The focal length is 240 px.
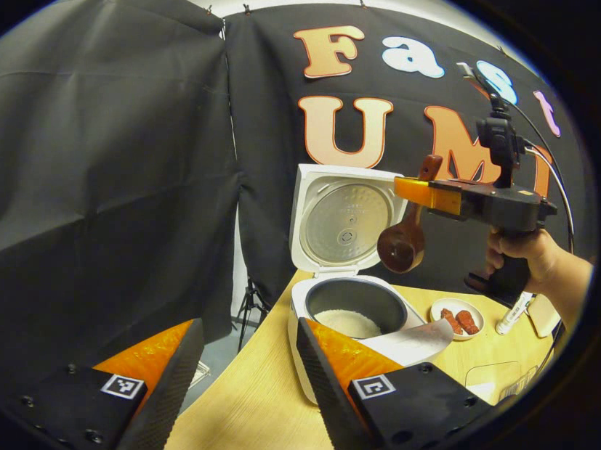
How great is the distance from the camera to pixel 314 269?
0.487m

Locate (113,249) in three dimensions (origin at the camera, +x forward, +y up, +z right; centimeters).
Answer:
(39.2, -6.2, -41.3)

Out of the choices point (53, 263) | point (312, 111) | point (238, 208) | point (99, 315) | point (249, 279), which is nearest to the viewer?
point (53, 263)

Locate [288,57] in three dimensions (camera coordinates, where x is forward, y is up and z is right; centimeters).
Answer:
(71.9, 77.3, 0.4)

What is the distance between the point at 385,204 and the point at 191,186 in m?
0.561

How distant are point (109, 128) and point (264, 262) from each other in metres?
0.866

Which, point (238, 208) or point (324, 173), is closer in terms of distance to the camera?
point (324, 173)

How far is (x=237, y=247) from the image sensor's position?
103.5 centimetres

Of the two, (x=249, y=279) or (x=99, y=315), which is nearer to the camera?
(x=99, y=315)

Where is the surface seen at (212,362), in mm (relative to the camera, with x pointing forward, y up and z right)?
(1017, -881, -442)

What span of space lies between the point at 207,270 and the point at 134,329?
1.270ft

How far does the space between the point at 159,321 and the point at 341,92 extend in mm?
1064

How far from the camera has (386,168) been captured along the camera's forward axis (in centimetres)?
73.4

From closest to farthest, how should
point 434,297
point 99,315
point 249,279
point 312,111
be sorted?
1. point 99,315
2. point 434,297
3. point 312,111
4. point 249,279

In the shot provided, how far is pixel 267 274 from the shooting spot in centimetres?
106.7

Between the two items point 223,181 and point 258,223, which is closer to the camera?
point 223,181

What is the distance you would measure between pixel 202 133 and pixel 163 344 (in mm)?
771

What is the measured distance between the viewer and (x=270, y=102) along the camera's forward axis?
0.812 m

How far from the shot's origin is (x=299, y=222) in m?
0.420

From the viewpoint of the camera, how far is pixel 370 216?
45.9cm

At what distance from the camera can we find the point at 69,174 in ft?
0.875

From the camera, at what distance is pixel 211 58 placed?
2.077 ft

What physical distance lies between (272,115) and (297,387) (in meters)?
0.977
